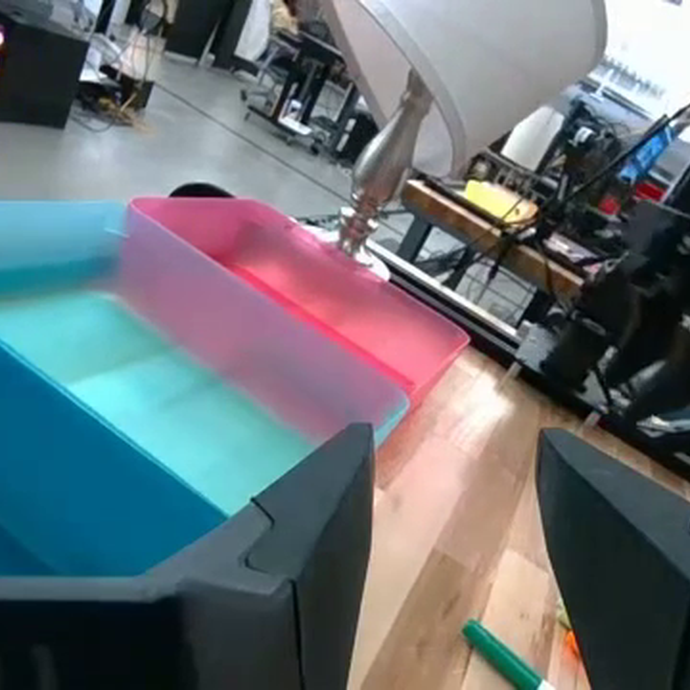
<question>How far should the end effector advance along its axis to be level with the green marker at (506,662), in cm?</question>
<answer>15.0 centimetres</answer>
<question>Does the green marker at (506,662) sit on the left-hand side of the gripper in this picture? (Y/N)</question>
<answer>N</answer>
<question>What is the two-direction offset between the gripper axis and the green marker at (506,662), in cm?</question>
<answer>right: 4.0 centimetres and down: 20.6 centimetres</answer>
